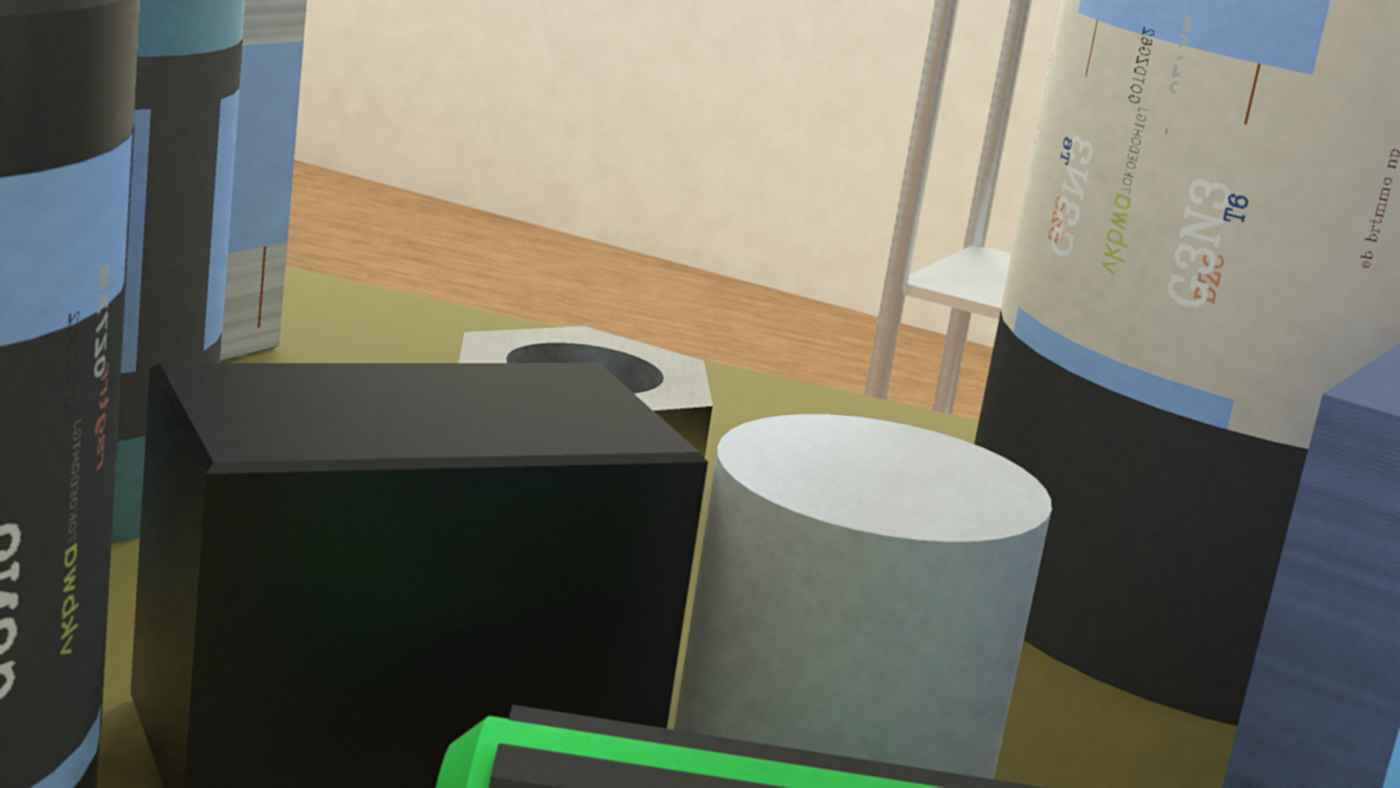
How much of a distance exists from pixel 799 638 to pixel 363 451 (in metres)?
0.049

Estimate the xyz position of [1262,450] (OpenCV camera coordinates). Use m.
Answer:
(0.072, 0.007, 0.255)

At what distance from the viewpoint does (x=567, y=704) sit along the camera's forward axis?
0.218 meters

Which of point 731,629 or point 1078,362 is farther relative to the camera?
point 1078,362

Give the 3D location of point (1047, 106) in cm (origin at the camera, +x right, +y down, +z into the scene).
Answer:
(4.9, -4.1, 28.2)

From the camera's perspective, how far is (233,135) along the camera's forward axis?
0.896 feet

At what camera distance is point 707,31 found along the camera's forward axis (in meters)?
3.829

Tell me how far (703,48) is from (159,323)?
143.21 inches

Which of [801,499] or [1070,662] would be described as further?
[1070,662]

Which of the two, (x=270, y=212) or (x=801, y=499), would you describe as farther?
(x=270, y=212)

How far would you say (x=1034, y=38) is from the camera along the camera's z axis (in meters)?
3.545

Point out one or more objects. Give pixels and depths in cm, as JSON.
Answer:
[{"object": "block", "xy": [399, 563], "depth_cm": 20.3}]

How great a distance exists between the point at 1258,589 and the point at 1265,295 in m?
0.039

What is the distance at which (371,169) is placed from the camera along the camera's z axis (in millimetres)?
4253

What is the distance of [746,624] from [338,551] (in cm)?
4.3

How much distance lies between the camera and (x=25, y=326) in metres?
0.159

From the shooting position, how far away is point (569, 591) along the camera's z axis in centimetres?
21.3

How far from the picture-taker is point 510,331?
0.319 meters
